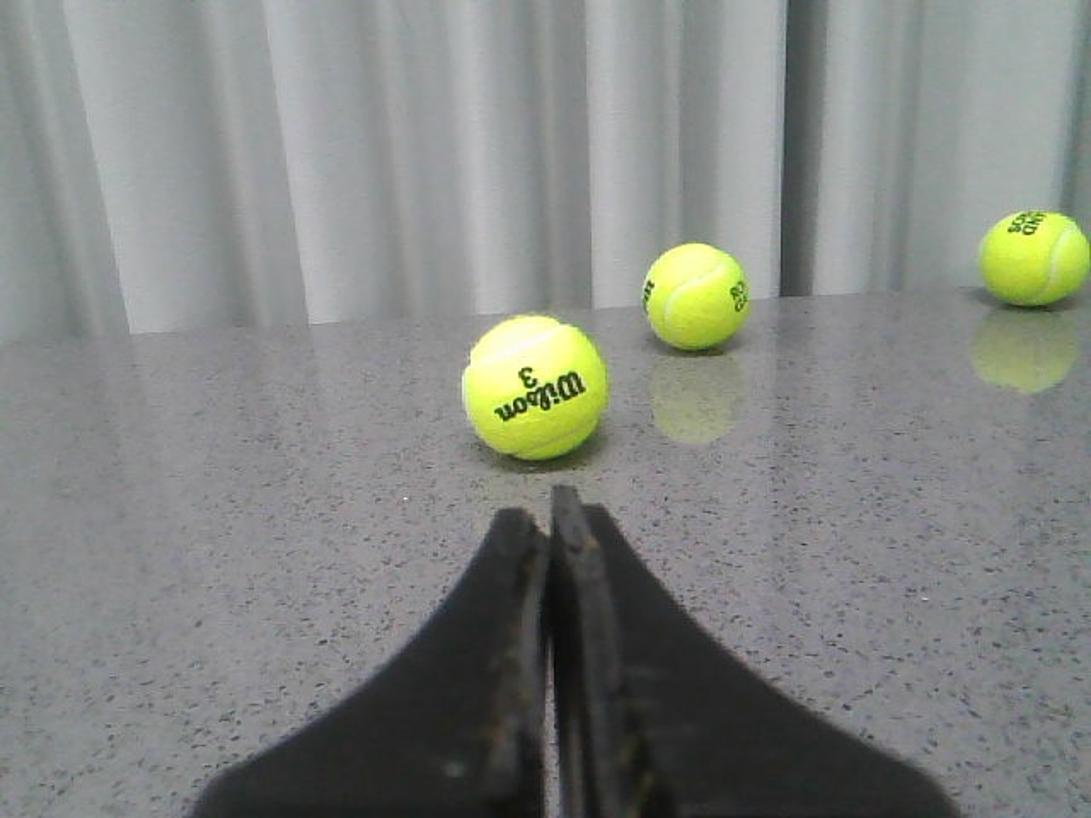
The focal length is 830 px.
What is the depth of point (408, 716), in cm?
6.7
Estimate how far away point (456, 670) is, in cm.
7.5
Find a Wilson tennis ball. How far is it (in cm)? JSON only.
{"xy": [694, 285], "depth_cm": 51.0}
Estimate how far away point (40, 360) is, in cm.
62.9
